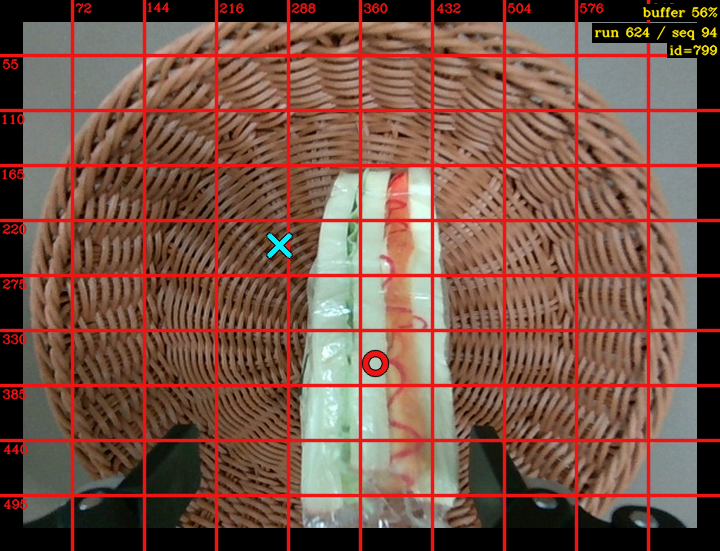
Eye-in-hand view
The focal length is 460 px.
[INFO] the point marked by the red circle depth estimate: 15cm
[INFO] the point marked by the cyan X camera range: 24cm
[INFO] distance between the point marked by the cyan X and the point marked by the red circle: 11cm
